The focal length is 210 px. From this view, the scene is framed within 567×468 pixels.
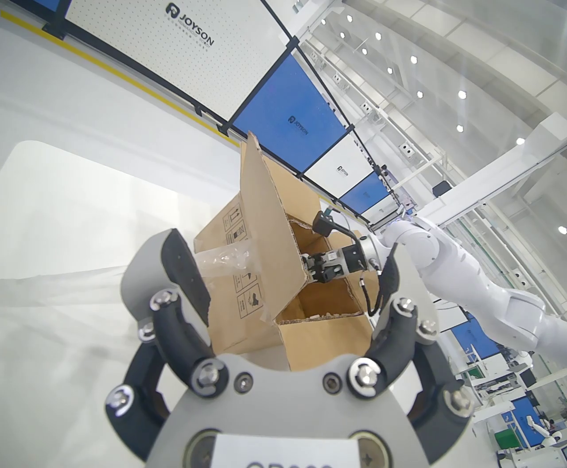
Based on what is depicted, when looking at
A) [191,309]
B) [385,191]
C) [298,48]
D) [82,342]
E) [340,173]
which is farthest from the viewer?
[385,191]

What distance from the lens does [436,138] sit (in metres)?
5.24

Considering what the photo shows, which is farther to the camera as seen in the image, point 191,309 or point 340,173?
point 340,173

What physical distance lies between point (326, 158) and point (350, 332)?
314.9 cm

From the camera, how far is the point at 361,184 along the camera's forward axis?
3.97 metres

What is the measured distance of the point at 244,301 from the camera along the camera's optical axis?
0.30 metres

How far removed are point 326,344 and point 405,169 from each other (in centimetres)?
657.2

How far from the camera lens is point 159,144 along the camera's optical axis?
1499 mm

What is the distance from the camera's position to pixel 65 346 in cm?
22.4

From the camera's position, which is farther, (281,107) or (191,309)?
(281,107)

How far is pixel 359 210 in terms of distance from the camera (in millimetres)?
4691

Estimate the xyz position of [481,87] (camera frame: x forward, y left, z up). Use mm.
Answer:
(3968, -4008, 3048)

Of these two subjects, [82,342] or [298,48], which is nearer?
[82,342]

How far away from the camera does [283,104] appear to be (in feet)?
7.57

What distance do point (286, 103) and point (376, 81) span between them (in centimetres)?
505.0

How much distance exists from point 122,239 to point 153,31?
6.862ft

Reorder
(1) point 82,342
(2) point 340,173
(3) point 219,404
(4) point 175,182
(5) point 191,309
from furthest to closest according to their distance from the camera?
(2) point 340,173
(4) point 175,182
(1) point 82,342
(5) point 191,309
(3) point 219,404

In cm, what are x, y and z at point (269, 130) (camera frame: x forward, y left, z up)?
(251.3, 21.6, 124.5)

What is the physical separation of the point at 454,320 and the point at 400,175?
4393 mm

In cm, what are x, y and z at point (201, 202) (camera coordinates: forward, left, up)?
(53.3, 21.7, 8.2)

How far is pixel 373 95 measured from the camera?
5810 millimetres

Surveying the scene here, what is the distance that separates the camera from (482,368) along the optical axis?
10.838 ft

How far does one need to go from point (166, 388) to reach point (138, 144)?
1.58 meters
